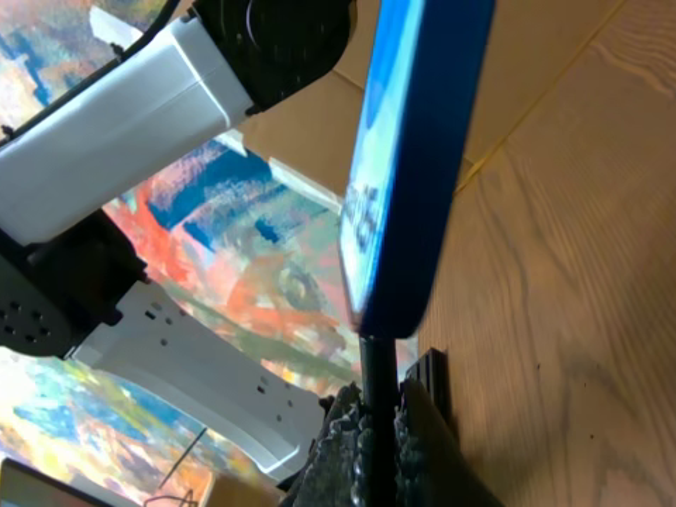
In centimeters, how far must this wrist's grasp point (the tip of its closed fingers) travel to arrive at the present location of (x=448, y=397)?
48.7

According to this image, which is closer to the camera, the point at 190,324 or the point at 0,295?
the point at 0,295

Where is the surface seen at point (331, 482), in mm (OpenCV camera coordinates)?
(-1, 31, 61)

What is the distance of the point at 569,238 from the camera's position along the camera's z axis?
1.572ft

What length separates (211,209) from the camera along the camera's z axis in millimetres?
983

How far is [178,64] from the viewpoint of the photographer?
23.1 cm

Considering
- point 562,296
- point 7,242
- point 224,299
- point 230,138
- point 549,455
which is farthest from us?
point 224,299

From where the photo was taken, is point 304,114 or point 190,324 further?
point 304,114

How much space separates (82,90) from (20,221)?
0.298 feet

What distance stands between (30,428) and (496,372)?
1670 mm

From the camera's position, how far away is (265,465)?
378mm

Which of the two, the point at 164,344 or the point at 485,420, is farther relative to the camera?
the point at 485,420

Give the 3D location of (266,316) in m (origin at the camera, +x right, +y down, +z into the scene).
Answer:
(-0.170, 0.152, 1.126)

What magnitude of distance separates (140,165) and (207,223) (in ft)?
2.46

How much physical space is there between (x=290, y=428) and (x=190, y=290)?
0.79 m

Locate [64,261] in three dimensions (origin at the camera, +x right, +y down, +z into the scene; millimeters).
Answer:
(-181, 5, 313)

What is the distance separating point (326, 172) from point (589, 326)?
1.946 feet

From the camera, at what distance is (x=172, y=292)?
3.675 feet

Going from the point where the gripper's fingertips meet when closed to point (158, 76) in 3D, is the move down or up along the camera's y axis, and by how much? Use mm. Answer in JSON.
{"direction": "up", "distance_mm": 124}

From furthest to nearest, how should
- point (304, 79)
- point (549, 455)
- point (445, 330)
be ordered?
point (445, 330), point (549, 455), point (304, 79)

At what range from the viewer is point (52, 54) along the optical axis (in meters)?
0.86

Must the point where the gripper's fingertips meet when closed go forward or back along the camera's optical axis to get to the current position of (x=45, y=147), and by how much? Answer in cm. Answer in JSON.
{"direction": "forward", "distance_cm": 16.5}

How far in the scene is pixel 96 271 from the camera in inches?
13.35

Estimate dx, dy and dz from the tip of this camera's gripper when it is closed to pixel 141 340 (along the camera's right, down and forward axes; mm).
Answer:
(-149, 29, 248)

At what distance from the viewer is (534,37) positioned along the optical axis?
698mm

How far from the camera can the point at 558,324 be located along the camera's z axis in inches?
16.89

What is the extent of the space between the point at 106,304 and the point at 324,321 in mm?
798
